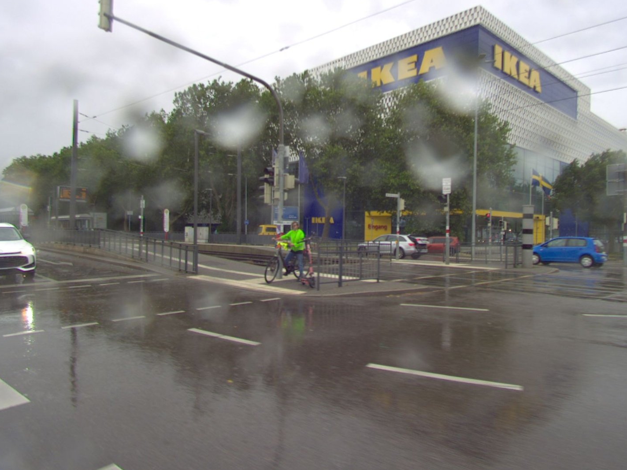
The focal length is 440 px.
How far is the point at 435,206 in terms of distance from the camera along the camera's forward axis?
39.7 metres

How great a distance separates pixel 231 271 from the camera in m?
15.7

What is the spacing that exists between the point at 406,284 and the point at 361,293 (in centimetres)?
242

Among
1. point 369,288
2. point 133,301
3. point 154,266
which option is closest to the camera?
point 369,288

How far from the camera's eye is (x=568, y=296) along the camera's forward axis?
9.73 meters

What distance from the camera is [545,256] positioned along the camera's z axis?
22.4 metres

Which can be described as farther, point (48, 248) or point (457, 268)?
point (48, 248)

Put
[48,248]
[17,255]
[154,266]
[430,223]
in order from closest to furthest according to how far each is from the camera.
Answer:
[17,255]
[154,266]
[48,248]
[430,223]

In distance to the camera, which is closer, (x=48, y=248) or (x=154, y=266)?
(x=154, y=266)

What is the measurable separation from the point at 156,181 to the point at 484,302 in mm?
65673

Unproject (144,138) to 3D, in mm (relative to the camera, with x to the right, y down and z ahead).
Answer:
(-27732, -15483, 71804)

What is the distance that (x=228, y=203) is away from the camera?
5847 centimetres

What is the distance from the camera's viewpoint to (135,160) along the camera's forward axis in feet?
233

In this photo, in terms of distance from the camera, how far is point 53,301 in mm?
9433

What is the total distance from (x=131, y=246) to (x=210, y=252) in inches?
559

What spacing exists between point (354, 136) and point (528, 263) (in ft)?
112

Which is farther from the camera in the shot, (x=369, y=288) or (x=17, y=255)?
(x=17, y=255)

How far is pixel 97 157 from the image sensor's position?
62.9 m

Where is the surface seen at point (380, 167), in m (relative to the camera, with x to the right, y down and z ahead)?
(7.37, -7.28, 48.52)

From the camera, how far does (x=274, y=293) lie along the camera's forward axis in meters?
10.5

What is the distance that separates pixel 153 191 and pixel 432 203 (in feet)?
174

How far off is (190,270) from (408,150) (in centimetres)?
3263

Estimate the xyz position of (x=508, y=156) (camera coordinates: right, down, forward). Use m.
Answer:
(19.22, -7.59, 43.21)
